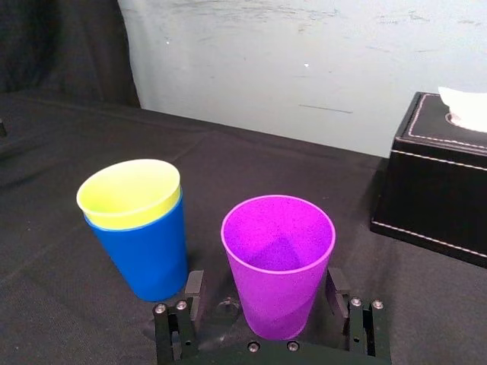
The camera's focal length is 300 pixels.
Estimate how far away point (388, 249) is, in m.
0.260
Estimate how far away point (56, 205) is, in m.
0.333
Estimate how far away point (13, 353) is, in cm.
19.8
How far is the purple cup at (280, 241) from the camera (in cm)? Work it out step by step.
True size ≈ 8.6 cm
Edge pixels: (266, 195), (305, 324)
Size in the image = sqrt((305 - 266)^2 + (324 - 195)^2) = 135 px
Depth = focal length * true size / size in the image = 300 * 8.6 / 135 = 19.1 cm
